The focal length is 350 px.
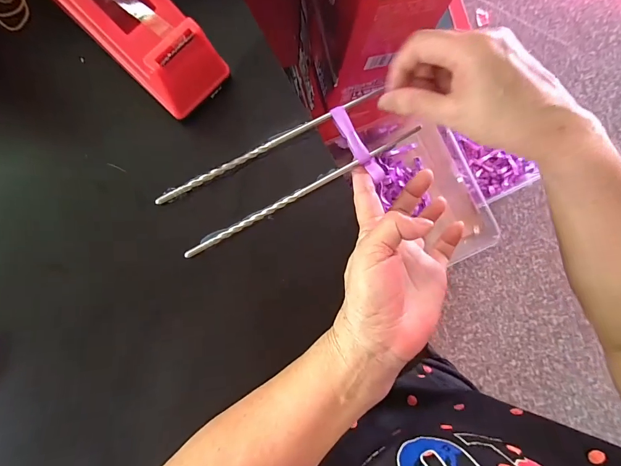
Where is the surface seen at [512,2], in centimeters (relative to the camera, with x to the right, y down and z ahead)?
(70.4, -80.3, 121.5)

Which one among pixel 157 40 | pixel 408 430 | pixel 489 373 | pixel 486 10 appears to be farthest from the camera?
pixel 486 10

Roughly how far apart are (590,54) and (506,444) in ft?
4.839

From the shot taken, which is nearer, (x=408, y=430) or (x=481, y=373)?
(x=408, y=430)

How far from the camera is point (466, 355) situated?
1070 millimetres

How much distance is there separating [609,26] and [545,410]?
1313 millimetres

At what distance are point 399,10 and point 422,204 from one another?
51.5 centimetres

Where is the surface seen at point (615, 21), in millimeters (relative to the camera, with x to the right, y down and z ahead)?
(1075, -747, 1233)

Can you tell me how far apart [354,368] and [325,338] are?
0.093 ft

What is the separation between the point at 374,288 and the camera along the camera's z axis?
23.0 centimetres

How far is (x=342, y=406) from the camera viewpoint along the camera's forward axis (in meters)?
0.236

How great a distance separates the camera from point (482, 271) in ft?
3.570

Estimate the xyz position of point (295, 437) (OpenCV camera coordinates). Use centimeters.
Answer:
(-0.9, 13.1, 22.8)

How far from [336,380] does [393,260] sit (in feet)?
0.287

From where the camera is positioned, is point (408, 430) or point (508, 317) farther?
point (508, 317)

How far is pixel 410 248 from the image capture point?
0.900 ft

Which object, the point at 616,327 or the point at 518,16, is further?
the point at 518,16

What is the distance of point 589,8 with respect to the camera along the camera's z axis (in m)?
1.240

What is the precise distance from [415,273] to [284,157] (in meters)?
0.142

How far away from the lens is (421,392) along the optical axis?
355 mm

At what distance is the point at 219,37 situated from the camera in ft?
1.005

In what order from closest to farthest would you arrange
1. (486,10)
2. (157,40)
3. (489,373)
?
1. (157,40)
2. (489,373)
3. (486,10)

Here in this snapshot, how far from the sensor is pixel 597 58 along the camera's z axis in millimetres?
1210
